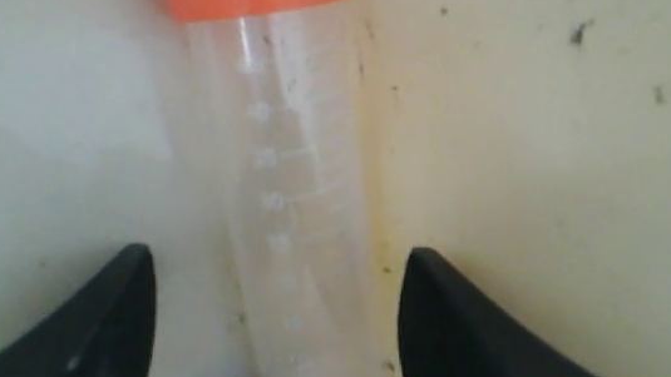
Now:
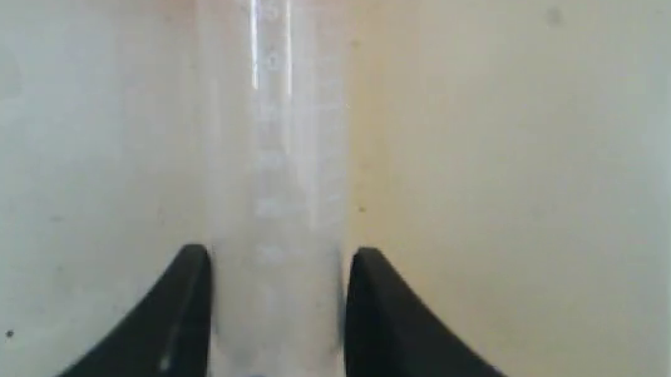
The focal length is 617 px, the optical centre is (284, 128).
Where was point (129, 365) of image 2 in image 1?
on the gripper
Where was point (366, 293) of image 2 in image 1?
on the gripper
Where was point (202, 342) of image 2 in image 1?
on the gripper
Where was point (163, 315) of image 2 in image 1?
on the gripper
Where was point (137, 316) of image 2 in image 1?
on the gripper
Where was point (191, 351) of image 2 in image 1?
on the gripper
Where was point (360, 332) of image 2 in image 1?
on the gripper
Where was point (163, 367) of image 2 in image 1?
on the gripper
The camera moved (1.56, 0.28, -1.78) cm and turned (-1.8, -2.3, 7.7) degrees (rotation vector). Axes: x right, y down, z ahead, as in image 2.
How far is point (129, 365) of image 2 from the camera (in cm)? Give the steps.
Match in image 1: it moves with the camera, so can't triangulate
Depth by eye ~ 7.6 cm
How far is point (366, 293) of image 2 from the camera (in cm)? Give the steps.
Match in image 1: it moves with the camera, so can't triangulate
Depth by eye ~ 9.9 cm
